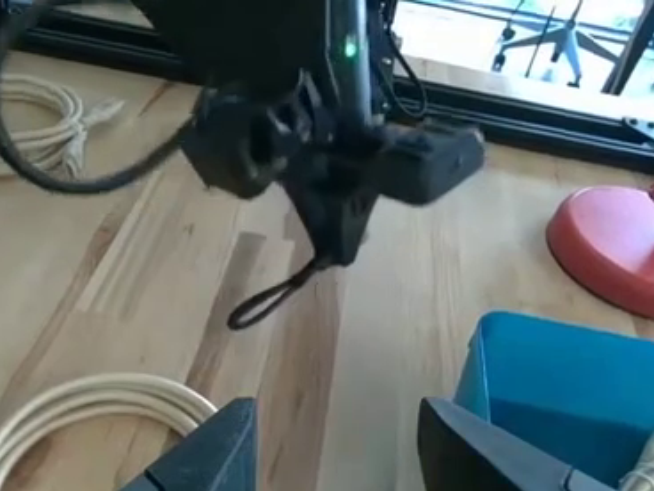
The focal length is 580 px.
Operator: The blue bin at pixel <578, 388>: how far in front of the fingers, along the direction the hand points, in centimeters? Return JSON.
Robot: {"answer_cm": 22.4}
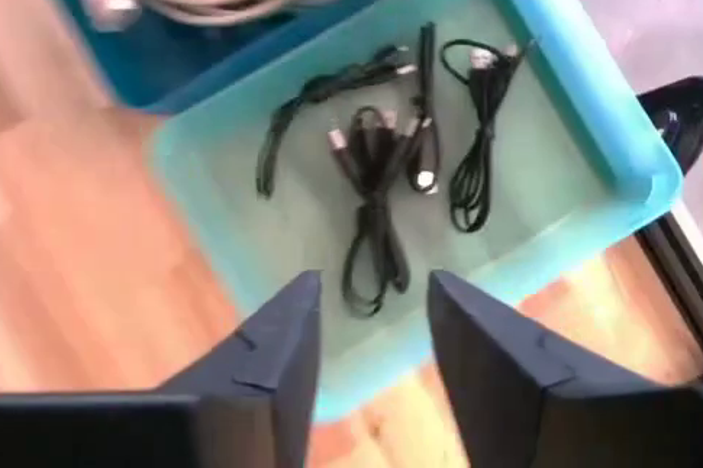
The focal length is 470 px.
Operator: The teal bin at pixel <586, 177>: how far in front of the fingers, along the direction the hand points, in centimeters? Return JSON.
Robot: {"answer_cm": 22.2}
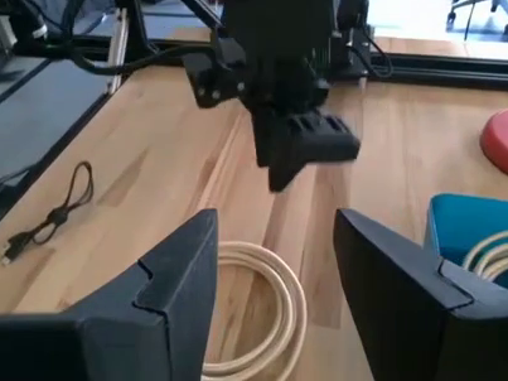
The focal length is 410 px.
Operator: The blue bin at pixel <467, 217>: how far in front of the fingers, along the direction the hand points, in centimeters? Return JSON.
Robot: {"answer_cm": 26.0}
